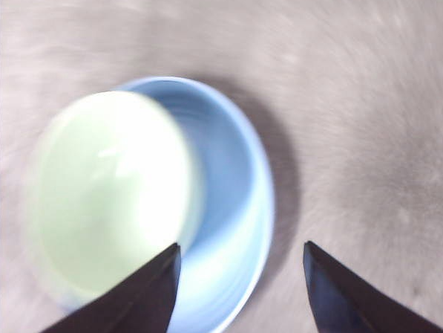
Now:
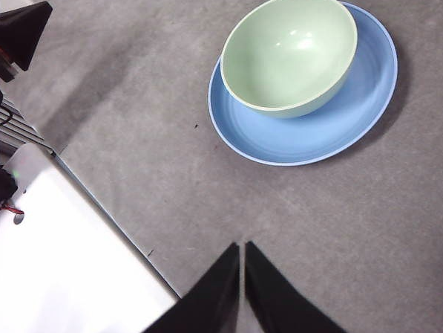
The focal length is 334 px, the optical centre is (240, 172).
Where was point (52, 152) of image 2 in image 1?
out of view
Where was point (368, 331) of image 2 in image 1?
out of view
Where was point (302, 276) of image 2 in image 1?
out of view
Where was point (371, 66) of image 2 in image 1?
[236, 153]
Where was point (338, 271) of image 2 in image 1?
out of view
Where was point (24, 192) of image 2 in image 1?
out of view
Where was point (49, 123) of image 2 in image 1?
out of view
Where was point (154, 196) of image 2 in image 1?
out of view
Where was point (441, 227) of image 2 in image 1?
out of view
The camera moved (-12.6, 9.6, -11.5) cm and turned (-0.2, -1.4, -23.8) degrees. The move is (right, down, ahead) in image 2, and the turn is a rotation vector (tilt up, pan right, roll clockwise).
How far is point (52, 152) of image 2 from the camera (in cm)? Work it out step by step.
In image 1: out of view, so can't triangulate
Depth by eye ≈ 49.8 cm
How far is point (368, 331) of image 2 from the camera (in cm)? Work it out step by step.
In image 1: out of view, so can't triangulate
Depth by eye ≈ 27.7 cm
